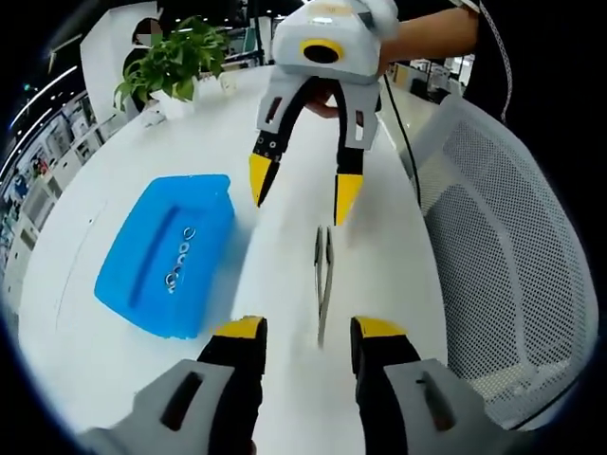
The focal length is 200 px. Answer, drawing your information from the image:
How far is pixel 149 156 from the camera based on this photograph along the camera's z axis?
0.339m

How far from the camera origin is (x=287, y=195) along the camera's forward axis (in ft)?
0.820

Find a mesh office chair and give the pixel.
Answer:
[493, 237]

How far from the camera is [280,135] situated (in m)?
0.157

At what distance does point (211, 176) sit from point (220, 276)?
105mm

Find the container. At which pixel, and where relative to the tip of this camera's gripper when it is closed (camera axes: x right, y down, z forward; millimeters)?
[142,284], offset (-190, 6, 48)

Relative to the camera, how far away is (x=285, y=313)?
16.3cm

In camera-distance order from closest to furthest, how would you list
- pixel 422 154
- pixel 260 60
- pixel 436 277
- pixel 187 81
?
pixel 436 277, pixel 422 154, pixel 187 81, pixel 260 60

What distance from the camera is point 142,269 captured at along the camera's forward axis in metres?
0.173

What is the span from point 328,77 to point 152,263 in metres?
0.262

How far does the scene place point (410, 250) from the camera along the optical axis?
201 millimetres

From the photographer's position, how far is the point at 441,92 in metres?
3.072

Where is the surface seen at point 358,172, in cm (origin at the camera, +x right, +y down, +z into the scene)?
(4.2, -4.7, 15.9)

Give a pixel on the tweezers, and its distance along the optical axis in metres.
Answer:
(323, 281), 0.182 metres

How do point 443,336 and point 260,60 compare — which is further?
point 260,60

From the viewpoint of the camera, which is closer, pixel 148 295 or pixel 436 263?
pixel 148 295

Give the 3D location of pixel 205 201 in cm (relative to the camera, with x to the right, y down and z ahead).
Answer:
(-12.2, -3.2, 21.7)

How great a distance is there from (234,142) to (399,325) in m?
0.385

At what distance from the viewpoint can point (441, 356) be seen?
0.128 meters

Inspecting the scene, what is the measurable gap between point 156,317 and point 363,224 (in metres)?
0.249
